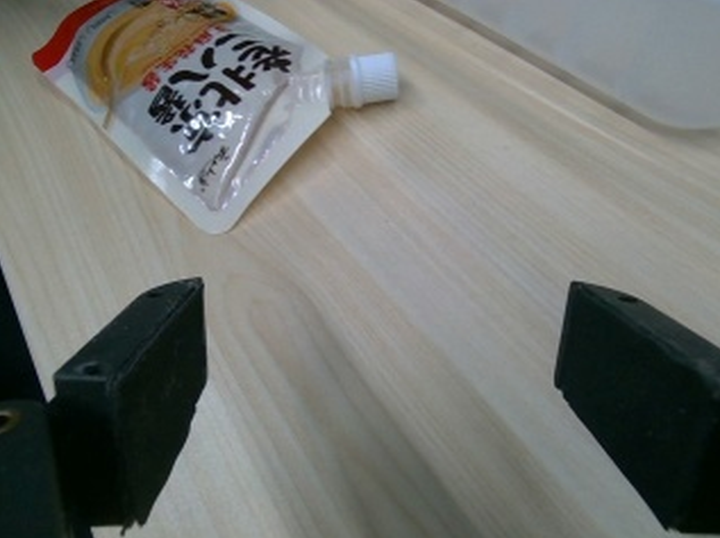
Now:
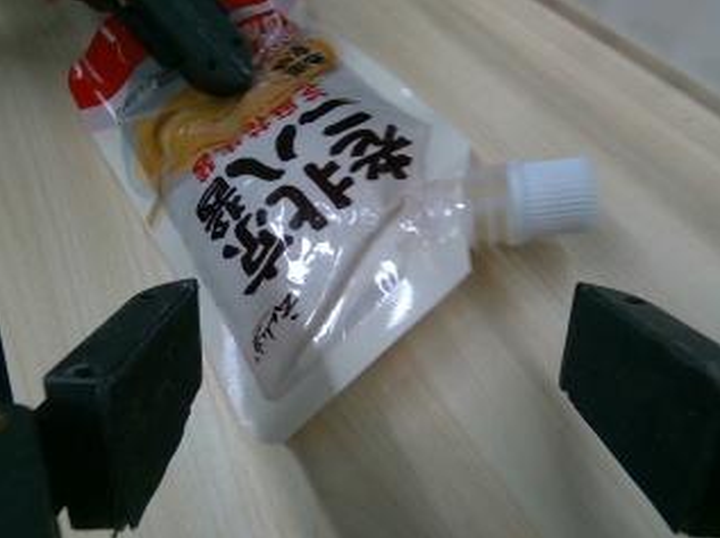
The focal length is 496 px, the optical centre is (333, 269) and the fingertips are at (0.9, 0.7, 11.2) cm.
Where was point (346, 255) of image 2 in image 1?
[255, 115]
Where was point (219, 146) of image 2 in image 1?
[157, 63]
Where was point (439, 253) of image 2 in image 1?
[312, 108]
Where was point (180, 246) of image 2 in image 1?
[135, 136]
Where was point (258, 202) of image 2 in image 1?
[194, 95]
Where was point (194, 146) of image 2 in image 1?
[138, 68]
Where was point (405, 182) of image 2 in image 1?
[288, 74]
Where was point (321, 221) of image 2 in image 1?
[237, 99]
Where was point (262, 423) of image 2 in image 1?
[210, 224]
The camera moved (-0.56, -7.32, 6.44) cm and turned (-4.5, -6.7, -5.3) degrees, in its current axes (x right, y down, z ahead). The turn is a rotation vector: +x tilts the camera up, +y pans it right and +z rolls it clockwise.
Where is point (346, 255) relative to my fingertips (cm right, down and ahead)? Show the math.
Match in image 1: (255, 115)
Lens distortion: small
Without the rotation = (255, 115) rotated by (4.5, 6.7, 5.3) degrees = (329, 69)
Parallax in y = 69 - 255 = -186 px
Pixels from centre = 69 - 269 = -200 px
Depth = (focal length * move down - pixels from centre * move ahead) / parallax = (496 * (-7.32) - (-200) * 6.44) / (-186) = (-3630.72 - (-1288)) / (-186) = -2342.72 / (-186) = 12.6 cm
Right of the camera = (x - centre x) * depth / focal length = (346 - 333) * 12.6 / 496 = 0.3 cm
Down from the camera = (y - centre y) * depth / focal length = (255 - 269) * 12.6 / 496 = -0.4 cm
From the fingertips = (right, down, depth) - fingertips = (0.3, -0.4, 12.6) - (0.9, 0.7, 11.2) = (-0.6, -1.1, 1.4) cm
Is that point where the fingertips would close? no
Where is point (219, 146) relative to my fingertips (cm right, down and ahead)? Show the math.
Match in image 1: (157, 63)
Lens distortion: small
Without the rotation = (157, 63) rotated by (4.5, 6.7, 5.3) degrees = (236, 10)
Parallax in y = 10 - 146 = -136 px
Pixels from centre = 10 - 269 = -259 px
Depth = (focal length * move down - pixels from centre * move ahead) / parallax = (496 * (-7.32) - (-259) * 6.44) / (-136) = (-3630.72 - (-1667.96)) / (-136) = -1962.76 / (-136) = 14.4 cm
Right of the camera = (x - centre x) * depth / focal length = (219 - 333) * 14.4 / 496 = -3.3 cm
Down from the camera = (y - centre y) * depth / focal length = (146 - 269) * 14.4 / 496 = -3.6 cm
From the fingertips = (right, down, depth) - fingertips = (-3.3, -3.6, 14.4) - (0.9, 0.7, 11.2) = (-4.2, -4.3, 3.2) cm
Is that point where the fingertips would close? no
